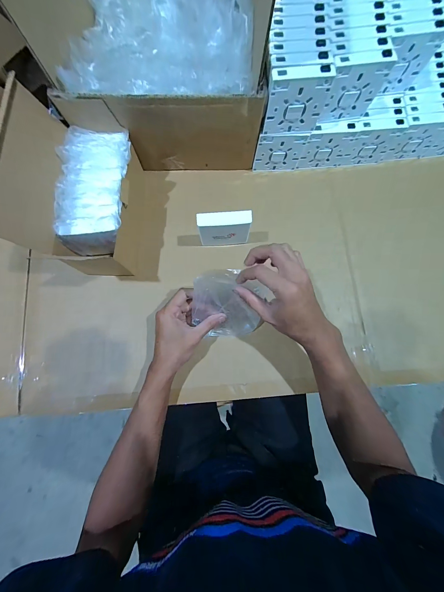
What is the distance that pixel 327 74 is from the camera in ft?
1.050

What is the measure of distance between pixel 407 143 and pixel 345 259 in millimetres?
250

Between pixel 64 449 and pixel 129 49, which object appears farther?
pixel 64 449

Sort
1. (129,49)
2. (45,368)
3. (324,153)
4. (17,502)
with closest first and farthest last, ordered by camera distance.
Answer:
(129,49), (45,368), (324,153), (17,502)

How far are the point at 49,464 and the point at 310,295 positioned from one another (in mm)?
1379

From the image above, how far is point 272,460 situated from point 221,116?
0.571 m

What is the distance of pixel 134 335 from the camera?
0.424m

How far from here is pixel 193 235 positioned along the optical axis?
464mm

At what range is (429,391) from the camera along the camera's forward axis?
115.8 centimetres

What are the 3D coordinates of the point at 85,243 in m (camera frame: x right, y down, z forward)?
(-0.216, -0.084, 0.380)

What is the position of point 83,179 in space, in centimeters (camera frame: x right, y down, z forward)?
(-21.3, -18.0, 37.0)

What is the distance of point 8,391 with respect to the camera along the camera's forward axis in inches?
15.41

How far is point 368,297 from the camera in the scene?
1.449ft

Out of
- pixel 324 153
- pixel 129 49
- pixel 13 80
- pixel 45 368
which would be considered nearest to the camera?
pixel 13 80

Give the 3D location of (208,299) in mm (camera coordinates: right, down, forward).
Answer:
(-20, 6, 360)

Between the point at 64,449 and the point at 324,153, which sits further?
the point at 64,449

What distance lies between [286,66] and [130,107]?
0.742 ft

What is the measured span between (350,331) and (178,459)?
38.2 centimetres

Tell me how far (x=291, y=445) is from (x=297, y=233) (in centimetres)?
38.8

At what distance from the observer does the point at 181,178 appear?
48.5 centimetres

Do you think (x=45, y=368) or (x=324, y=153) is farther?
(x=324, y=153)

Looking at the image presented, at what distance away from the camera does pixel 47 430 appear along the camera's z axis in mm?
1079

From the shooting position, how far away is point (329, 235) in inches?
18.04
